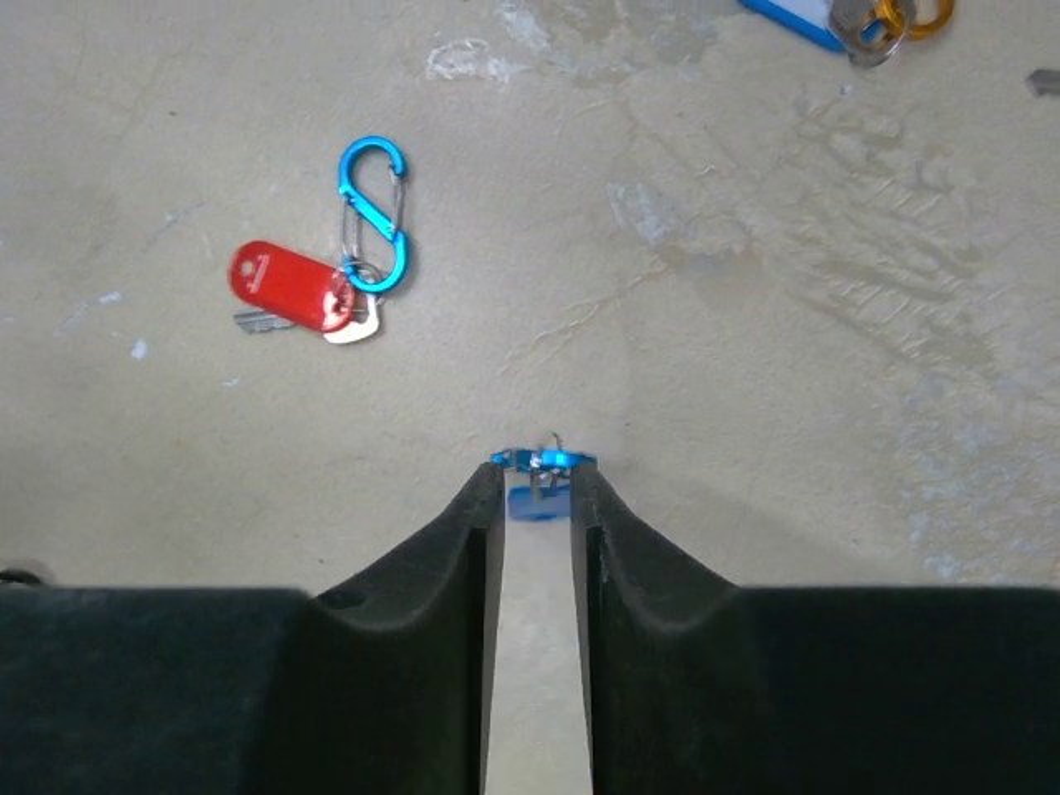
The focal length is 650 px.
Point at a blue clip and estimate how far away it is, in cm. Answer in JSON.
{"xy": [358, 202], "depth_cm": 21.3}
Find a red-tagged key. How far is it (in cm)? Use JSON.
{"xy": [277, 280], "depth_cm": 21.9}
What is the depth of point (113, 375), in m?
0.23
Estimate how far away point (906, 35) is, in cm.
19.2
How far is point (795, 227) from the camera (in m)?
0.20
